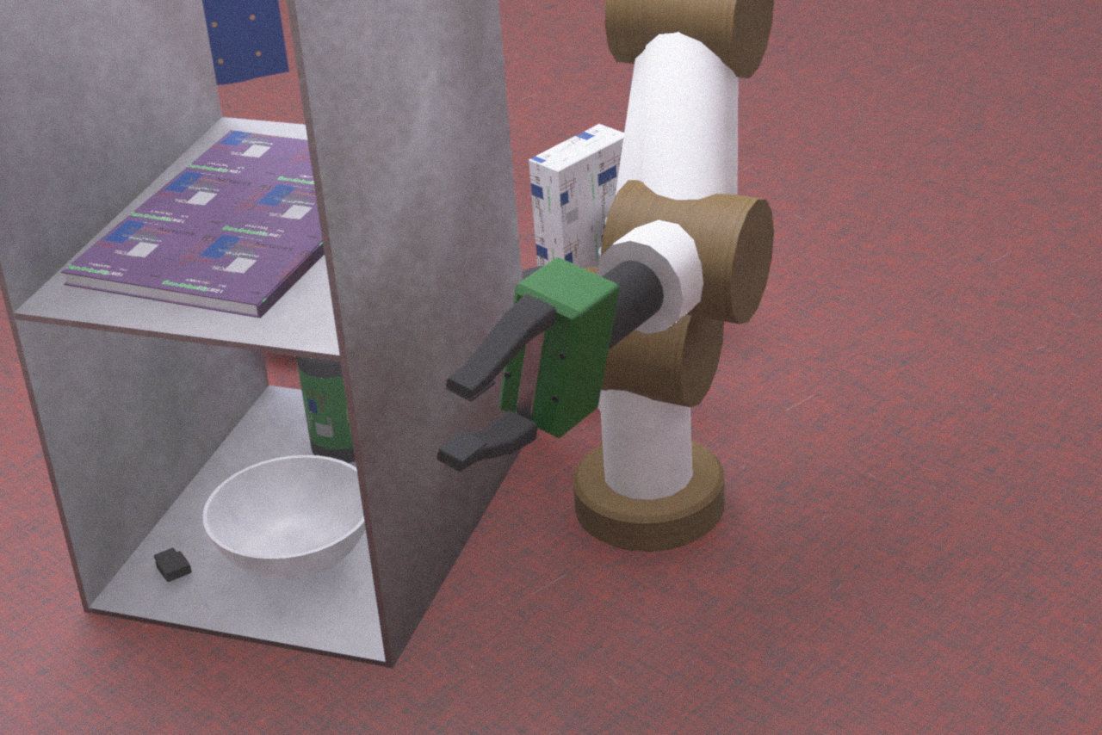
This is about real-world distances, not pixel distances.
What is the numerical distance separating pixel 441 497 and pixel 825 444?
1.143ft

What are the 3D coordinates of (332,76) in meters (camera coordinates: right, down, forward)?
(-0.135, -0.180, 1.180)

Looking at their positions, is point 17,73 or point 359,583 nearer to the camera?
point 17,73

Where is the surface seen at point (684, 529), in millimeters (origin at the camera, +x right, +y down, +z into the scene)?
(104, 126, 1485)

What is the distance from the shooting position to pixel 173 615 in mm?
1459

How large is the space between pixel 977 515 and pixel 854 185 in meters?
0.568

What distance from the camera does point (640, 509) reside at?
1483 mm

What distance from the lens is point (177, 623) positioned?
4.759 feet

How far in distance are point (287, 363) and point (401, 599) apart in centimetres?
42.5

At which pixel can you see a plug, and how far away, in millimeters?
[172,565], 1497 millimeters

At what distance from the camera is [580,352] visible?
4.044 feet

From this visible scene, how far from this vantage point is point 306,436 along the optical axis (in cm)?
165.1

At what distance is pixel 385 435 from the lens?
4.367 feet

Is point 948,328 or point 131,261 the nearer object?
point 131,261

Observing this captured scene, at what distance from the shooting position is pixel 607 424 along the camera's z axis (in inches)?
58.13

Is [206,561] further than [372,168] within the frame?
Yes

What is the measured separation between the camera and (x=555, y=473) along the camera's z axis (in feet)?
5.217

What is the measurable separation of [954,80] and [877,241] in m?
0.389
